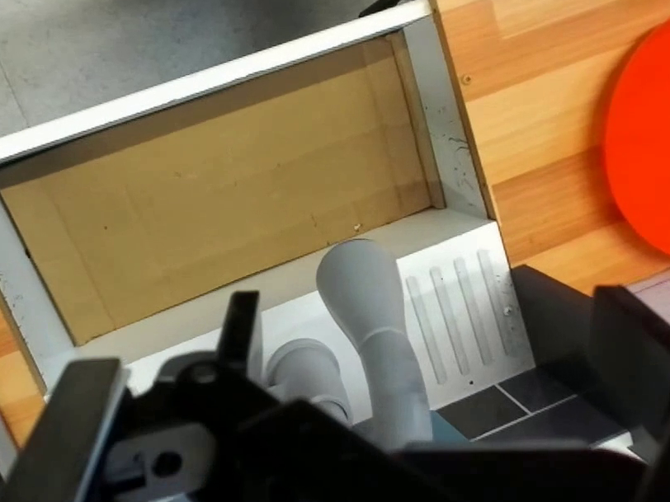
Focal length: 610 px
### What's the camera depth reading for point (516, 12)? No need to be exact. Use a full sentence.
From the look of it, point (516, 12) is 40 centimeters from the camera.

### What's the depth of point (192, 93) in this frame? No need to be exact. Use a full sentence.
From the viewpoint of this photo, point (192, 93) is 39 centimeters away.

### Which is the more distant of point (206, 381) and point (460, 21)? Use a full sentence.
Of point (206, 381) and point (460, 21), the one with the larger depth is point (460, 21).

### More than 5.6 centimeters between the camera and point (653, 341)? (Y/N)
Y

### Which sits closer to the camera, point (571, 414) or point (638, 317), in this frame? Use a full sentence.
When point (571, 414) and point (638, 317) are compared by distance to the camera, the closer is point (638, 317).

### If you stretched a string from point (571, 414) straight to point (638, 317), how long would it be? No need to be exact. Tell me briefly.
distance from point (571, 414) to point (638, 317) is roughly 28 centimeters

